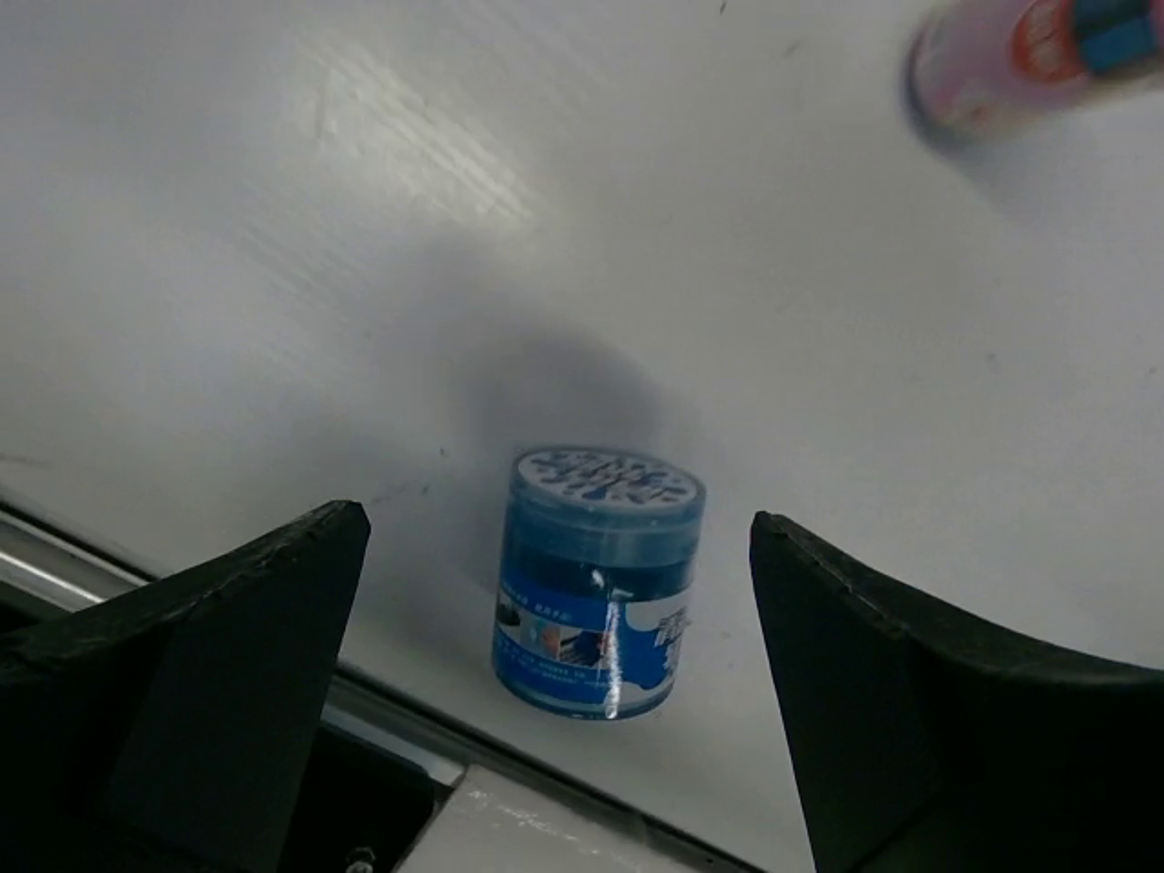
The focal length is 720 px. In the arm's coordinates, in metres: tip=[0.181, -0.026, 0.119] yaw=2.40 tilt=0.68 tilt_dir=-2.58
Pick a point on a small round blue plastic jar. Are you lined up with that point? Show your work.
Small round blue plastic jar: at (604, 522)
Where the gripper would land if lowered vertically: (499, 418)
Error right in the image ≈ 0.025 m
Error up in the image ≈ -0.022 m
Image right, in the arm's axes = (cos(yaw), sin(yaw)) = (cos(2.40), sin(2.40)) = (-0.737, 0.675)
Image up, in the arm's axes = (-sin(yaw), cos(yaw)) = (-0.675, -0.737)
Move = error right × image right + error up × image up = 0.025 × (-0.737, 0.675) + (-0.022) × (-0.675, -0.737) = (-0.004, 0.033) m
New position = tip + move = (0.181, -0.026) + (-0.004, 0.033) = (0.177, 0.007) m
Distance to move = √((-0.004)² + 0.033²) = 0.033 m
Lined up (within 0.02 m)? 0.033 ≥ 0.02, so no
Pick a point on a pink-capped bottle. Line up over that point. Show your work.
Pink-capped bottle: at (995, 64)
Where the gripper would land if lowered vertically: (499, 418)
Error right in the image ≈ 0.142 m
Error up in the image ≈ 0.112 m
Image right, in the arm's axes = (cos(yaw), sin(yaw)) = (cos(2.40), sin(2.40)) = (-0.737, 0.675)
Image up, in the arm's axes = (-sin(yaw), cos(yaw)) = (-0.675, -0.737)
Move = error right × image right + error up × image up = 0.142 × (-0.737, 0.675) + 0.112 × (-0.675, -0.737) = (-0.180, 0.013) m
New position = tip + move = (0.181, -0.026) + (-0.180, 0.013) = (0.001, -0.013) m
Distance to move = √((-0.180)² + 0.013²) = 0.180 m
Lined up already (within 0.02 m)? 0.180 ≥ 0.02, so no
